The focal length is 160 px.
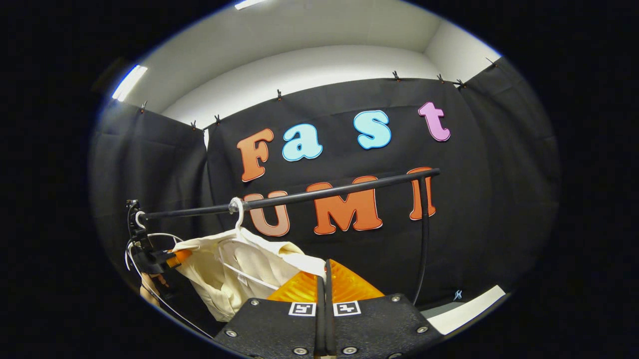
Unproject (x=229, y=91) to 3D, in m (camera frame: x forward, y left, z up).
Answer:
(1.118, 0.894, 1.017)

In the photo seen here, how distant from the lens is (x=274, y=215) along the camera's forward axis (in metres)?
0.935

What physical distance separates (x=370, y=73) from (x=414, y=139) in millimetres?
638

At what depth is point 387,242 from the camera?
0.796 m

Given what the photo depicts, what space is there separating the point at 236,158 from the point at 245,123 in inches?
12.02

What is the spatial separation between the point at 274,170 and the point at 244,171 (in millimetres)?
242

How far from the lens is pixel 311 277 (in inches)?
4.63

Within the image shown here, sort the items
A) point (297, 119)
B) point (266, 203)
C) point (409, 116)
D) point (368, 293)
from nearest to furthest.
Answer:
1. point (368, 293)
2. point (266, 203)
3. point (409, 116)
4. point (297, 119)

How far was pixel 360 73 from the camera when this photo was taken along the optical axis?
85.5 centimetres

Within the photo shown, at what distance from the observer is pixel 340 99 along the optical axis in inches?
33.58

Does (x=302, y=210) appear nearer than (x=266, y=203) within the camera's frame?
No

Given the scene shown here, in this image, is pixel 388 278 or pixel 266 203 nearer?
pixel 266 203

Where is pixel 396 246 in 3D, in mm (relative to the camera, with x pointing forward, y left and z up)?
(786, -437, -415)

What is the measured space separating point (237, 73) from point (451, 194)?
90.03 inches

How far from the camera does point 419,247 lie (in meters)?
0.758

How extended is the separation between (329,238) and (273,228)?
1.161 ft

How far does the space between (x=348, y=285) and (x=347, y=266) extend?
0.897 m

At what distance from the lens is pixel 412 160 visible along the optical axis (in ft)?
2.513

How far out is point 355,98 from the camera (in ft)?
2.729

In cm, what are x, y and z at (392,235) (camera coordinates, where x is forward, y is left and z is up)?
(79.0, -40.4, -33.6)

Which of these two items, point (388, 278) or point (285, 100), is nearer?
point (388, 278)

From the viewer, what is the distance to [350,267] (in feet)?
2.755

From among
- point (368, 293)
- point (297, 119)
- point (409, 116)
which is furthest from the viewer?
point (297, 119)
